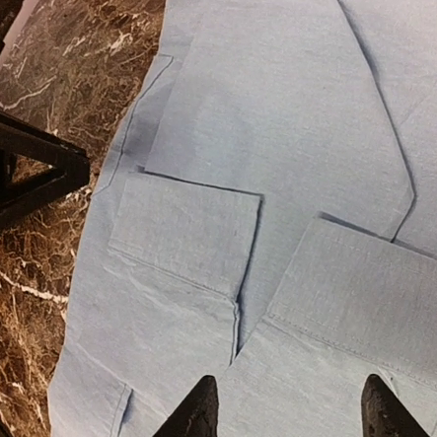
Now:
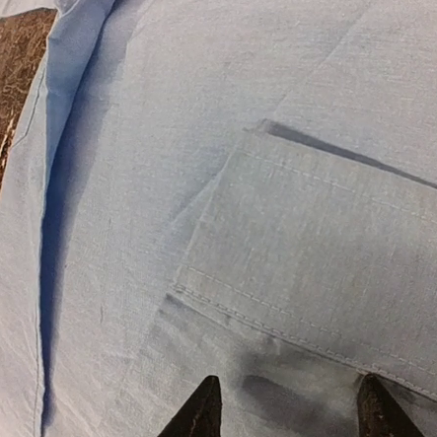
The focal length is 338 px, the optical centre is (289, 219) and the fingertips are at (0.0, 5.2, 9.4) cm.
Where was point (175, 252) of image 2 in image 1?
[266, 291]
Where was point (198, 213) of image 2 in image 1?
[283, 268]
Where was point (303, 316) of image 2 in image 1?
[347, 332]
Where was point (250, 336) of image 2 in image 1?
[313, 345]
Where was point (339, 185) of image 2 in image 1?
[371, 255]
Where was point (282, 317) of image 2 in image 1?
[335, 333]
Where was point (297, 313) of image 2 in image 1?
[344, 330]
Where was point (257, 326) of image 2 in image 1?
[319, 338]
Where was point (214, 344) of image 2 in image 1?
[289, 350]
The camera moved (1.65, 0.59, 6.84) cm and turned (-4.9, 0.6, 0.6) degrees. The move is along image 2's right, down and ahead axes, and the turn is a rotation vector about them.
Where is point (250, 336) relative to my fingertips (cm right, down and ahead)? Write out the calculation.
Same point in image 1: (313, 345)
Lens distortion: too large to triangulate
Depth by eye ≈ 10.3 cm
Right of the camera = (x - centre x) * depth / focal length = (250 - 289) * 10.3 / 338 = -1.2 cm
Down from the camera = (y - centre y) * depth / focal length = (336 - 219) * 10.3 / 338 = 3.6 cm
From the fingertips = (right, down, depth) - fingertips = (-1.2, 3.6, 10.3) - (0.0, 5.2, 9.4) = (-1.2, -1.6, 0.9) cm
Between the fingers? maybe
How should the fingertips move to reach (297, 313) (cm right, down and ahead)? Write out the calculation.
Same point in image 1: (344, 330)
Lens distortion: too large to triangulate
Depth by eye ≈ 10.0 cm
Right of the camera = (x - centre x) * depth / focal length = (297 - 289) * 10.0 / 338 = 0.2 cm
Down from the camera = (y - centre y) * depth / focal length = (313 - 219) * 10.0 / 338 = 2.8 cm
From the fingertips = (right, down, depth) - fingertips = (0.2, 2.8, 10.0) - (0.0, 5.2, 9.4) = (0.2, -2.4, 0.6) cm
Between the fingers? no
